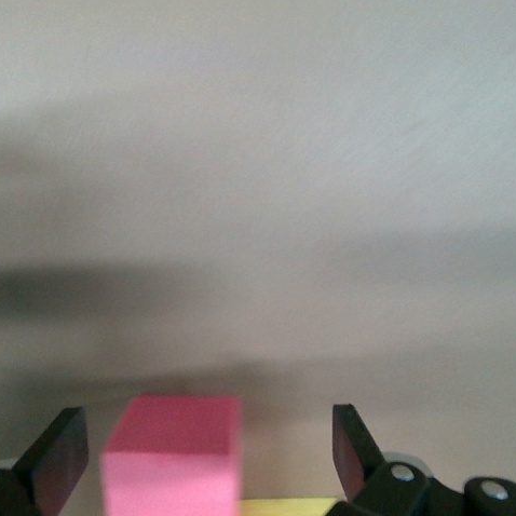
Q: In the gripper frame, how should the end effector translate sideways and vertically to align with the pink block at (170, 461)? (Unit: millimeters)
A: 20 mm to the left; 35 mm down
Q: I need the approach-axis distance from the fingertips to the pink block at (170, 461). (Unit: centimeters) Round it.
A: 2 cm
